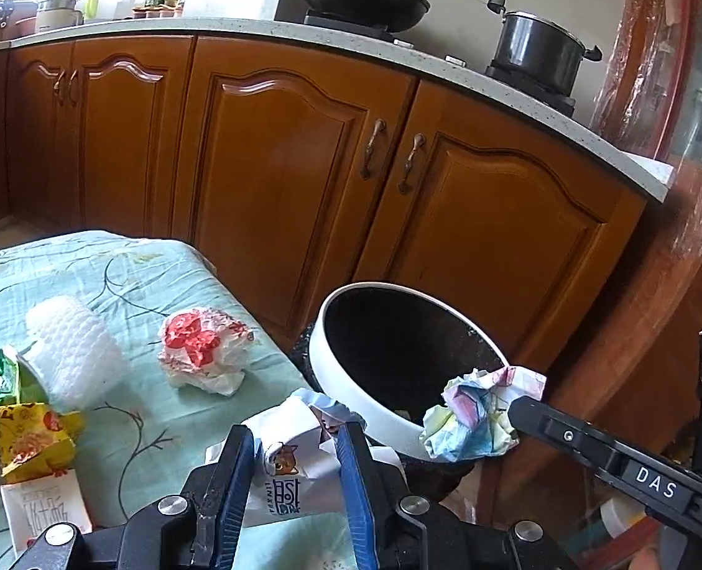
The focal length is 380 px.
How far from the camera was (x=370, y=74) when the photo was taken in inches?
23.17

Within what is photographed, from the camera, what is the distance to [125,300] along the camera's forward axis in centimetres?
30.1

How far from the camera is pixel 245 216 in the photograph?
30.86 inches

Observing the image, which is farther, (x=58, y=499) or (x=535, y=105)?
(x=535, y=105)

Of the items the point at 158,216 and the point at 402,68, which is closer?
the point at 402,68

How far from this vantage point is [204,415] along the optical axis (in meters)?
0.232

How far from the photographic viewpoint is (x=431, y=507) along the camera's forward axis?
0.072 metres

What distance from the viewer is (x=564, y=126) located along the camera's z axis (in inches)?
19.75

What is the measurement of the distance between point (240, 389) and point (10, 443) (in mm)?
165

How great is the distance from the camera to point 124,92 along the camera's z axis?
729mm

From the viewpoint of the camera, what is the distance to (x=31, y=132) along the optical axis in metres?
0.861

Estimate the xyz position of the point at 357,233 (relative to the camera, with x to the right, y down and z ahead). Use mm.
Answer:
(13, -98, 725)

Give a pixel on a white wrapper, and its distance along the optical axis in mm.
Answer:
[295,476], 103 mm

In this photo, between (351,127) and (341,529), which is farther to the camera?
(351,127)

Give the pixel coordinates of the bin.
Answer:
(354, 401)

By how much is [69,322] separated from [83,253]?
196 millimetres

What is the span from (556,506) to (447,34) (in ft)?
4.115

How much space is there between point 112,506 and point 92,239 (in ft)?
1.392

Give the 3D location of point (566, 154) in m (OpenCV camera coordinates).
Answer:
(0.363, -0.225, 0.543)
